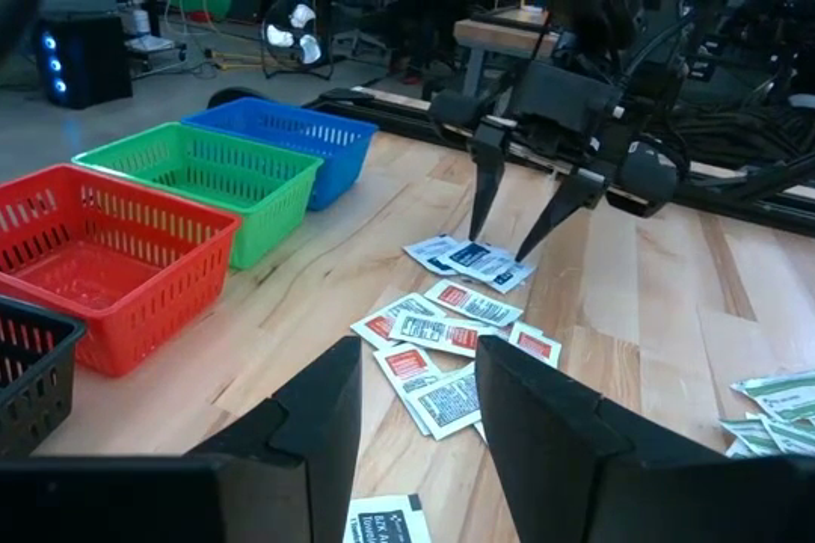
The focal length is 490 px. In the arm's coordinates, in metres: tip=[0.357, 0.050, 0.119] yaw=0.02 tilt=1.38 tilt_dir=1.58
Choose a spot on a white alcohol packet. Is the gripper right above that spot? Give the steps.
White alcohol packet: at (409, 368)
Where the gripper would land: below the image
Offset right in the image ≈ 0.017 m
Offset up in the image ≈ 0.135 m
Image right, in the arm's axes = (cos(yaw), sin(yaw)) = (cos(0.02), sin(0.02)) = (1.000, 0.020)
Image up, in the arm's axes = (-sin(yaw), cos(yaw)) = (-0.020, 1.000)
Move = offset right × image right + offset up × image up = 0.017 × (1.000, 0.020) + 0.135 × (-0.020, 1.000) = (0.014, 0.135) m
New position = tip + move = (0.357, 0.050) + (0.014, 0.135) = (0.371, 0.185) m
Distance to move = √(0.014² + 0.135²) = 0.136 m
Lined up (within 0.02 m)? 0.136 ≥ 0.02, so no
